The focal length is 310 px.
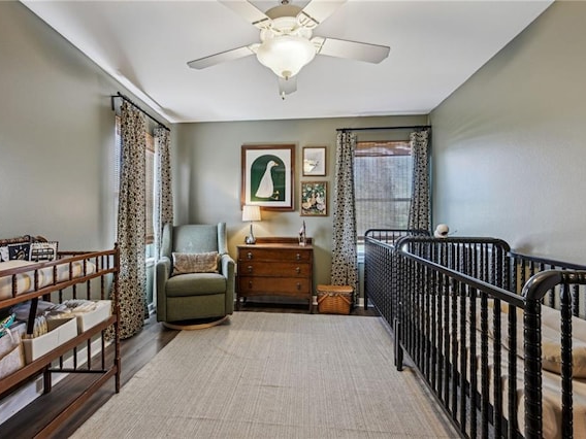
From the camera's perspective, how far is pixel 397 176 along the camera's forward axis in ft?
13.5

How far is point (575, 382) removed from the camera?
121 centimetres

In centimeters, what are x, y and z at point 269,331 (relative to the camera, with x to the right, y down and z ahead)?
(-24, 112, 308)

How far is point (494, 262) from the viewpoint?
2494 mm

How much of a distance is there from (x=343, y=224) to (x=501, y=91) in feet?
6.99

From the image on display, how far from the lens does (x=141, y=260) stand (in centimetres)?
314

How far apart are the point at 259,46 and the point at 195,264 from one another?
2.43 meters

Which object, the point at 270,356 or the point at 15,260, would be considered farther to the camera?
the point at 270,356

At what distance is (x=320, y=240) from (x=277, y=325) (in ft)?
4.53

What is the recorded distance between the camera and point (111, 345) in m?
2.69

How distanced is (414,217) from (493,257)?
60.2 inches

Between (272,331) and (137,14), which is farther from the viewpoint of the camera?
(272,331)

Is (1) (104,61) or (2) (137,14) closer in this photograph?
(2) (137,14)

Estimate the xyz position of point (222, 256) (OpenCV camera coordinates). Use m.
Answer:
(-0.84, 0.43, 3.64)

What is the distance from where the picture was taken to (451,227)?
140 inches

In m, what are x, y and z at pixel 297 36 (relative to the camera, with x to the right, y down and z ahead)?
(0.02, -0.98, 1.66)

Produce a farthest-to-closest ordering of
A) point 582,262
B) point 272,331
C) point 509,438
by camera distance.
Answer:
point 272,331
point 582,262
point 509,438

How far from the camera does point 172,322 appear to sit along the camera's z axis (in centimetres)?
308

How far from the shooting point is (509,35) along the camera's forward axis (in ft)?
7.61

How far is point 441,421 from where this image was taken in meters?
1.77

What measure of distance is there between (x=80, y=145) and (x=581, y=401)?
3.23 metres

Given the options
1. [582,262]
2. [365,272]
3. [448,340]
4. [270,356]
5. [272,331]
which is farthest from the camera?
[365,272]

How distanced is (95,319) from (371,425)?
1.69m
